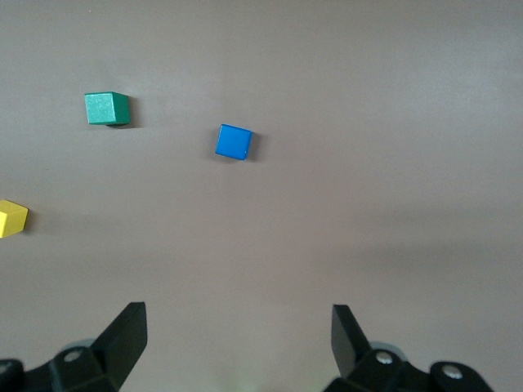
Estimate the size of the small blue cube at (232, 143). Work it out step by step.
True size ≈ 5.0 cm
Edge pixels: (229, 157), (237, 127)
Size in the image = √((237 - 229)² + (157 - 127)²) = 31 px
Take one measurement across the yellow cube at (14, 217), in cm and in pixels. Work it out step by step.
True size ≈ 5.5 cm
Edge pixels: (14, 203), (14, 233)
Size in the image = 233 - 203 = 30 px
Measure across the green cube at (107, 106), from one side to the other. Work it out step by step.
True size ≈ 5.2 cm
Edge pixels: (107, 91), (107, 124)
Size in the image = 124 - 91 = 33 px
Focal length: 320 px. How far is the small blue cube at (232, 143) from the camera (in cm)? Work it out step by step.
Distance = focal length × true size / size in the image = 320 × 5.0 / 31 = 51.6 cm
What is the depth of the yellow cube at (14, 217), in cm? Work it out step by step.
Distance = focal length × true size / size in the image = 320 × 5.5 / 30 = 58.7 cm
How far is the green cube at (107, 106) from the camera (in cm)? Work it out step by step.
Distance = focal length × true size / size in the image = 320 × 5.2 / 33 = 50.4 cm
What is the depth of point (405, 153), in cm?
55.1
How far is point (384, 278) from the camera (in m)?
0.59
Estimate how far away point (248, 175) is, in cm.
57.1
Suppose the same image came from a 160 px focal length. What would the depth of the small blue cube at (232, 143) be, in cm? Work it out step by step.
Distance = focal length × true size / size in the image = 160 × 5.0 / 31 = 25.8 cm
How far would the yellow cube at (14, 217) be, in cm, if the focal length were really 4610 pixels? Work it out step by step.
Distance = focal length × true size / size in the image = 4610 × 5.5 / 30 = 845.2 cm
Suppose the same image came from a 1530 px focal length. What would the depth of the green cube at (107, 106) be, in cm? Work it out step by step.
Distance = focal length × true size / size in the image = 1530 × 5.2 / 33 = 241.1 cm
